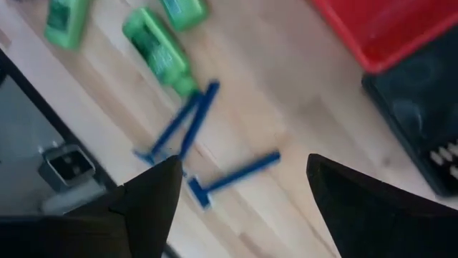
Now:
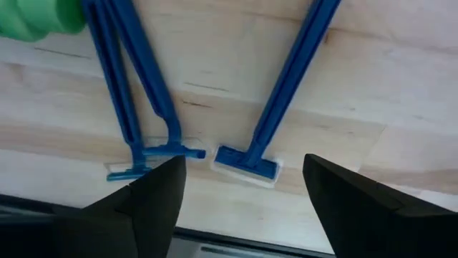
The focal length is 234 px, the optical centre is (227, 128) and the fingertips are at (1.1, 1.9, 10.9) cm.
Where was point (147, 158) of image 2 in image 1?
[156, 155]
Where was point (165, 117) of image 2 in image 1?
[183, 149]
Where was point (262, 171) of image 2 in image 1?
[202, 202]
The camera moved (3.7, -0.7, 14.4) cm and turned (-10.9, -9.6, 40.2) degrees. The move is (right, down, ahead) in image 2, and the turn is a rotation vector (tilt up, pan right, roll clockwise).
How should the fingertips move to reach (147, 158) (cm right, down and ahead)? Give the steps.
Match in image 1: (156, 155)
Lens distortion: small
With the camera's turn undone = (156, 155) rotated by (10.9, 9.6, -40.2) degrees = (213, 138)
Disparity in x = 213 − 147 = 66 px
Pixels from centre = 213 − 227 = -14 px
Depth = (focal length × move right − pixels from centre × move ahead) ÷ disparity = (234 × 3.7 − (-14) × 14.4) ÷ 66 = (865.8 − (-201.6)) ÷ 66 = 1067.4 ÷ 66 = 16.2 cm
Right of the camera = (x − centre x) × depth ÷ focal length = (147 − 227) × 16.2 ÷ 234 = -5.5 cm
Down from the camera = (y − centre y) × depth ÷ focal length = (158 − 128) × 16.2 ÷ 234 = 2.1 cm
From the fingertips = (right, down, depth) − fingertips = (-5.5, 2.1, 16.2) − (1.1, 1.9, 10.9) = (-6.6, 0.2, 5.3) cm
Is that point where the fingertips would close? no
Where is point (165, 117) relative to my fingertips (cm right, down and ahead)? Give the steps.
Match in image 1: (183, 149)
Lens distortion: small
With the camera's turn undone = (183, 149) rotated by (10.9, 9.6, -40.2) degrees = (228, 118)
Disparity in x = 228 − 165 = 63 px
Pixels from centre = 228 − 227 = 1 px
Depth = (focal length × move right − pixels from centre × move ahead) ÷ disparity = (234 × 3.7 − 1 × 14.4) ÷ 63 = (865.8 − 14.4) ÷ 63 = 851.4 ÷ 63 = 13.5 cm
Right of the camera = (x − centre x) × depth ÷ focal length = (165 − 227) × 13.5 ÷ 234 = -3.6 cm
Down from the camera = (y − centre y) × depth ÷ focal length = (117 − 128) × 13.5 ÷ 234 = -0.6 cm
From the fingertips = (right, down, depth) − fingertips = (-3.6, -0.6, 13.5) − (1.1, 1.9, 10.9) = (-4.7, -2.5, 2.6) cm
Is that point where the fingertips would close? no
